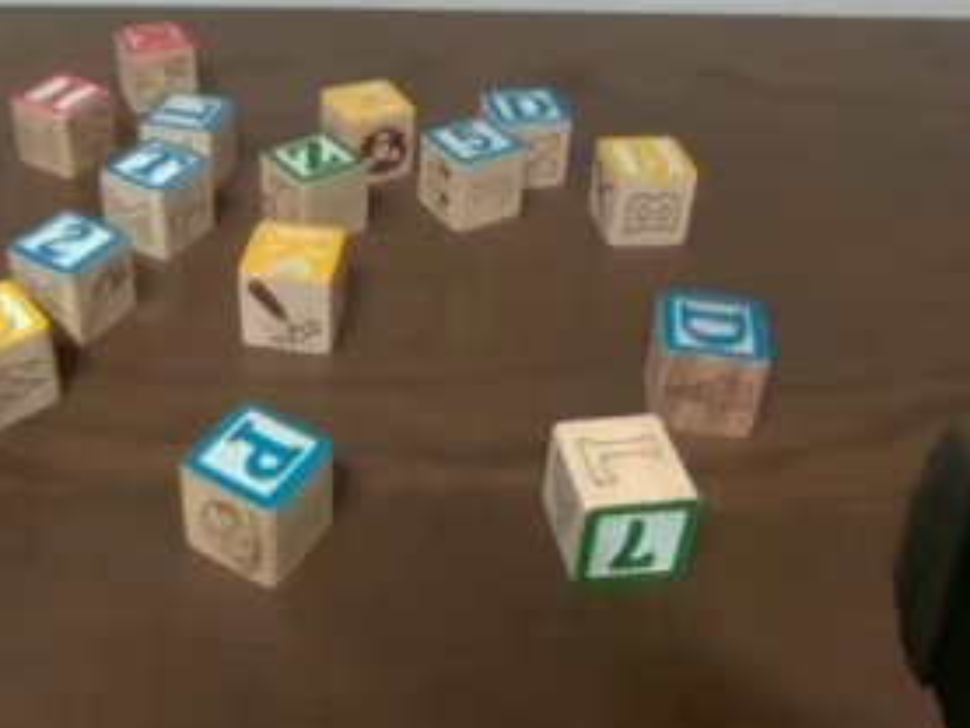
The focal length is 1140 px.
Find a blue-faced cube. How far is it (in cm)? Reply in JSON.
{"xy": [257, 467], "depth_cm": 29.3}
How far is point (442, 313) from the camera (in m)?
0.40
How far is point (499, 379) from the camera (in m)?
0.37
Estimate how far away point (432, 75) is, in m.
0.56
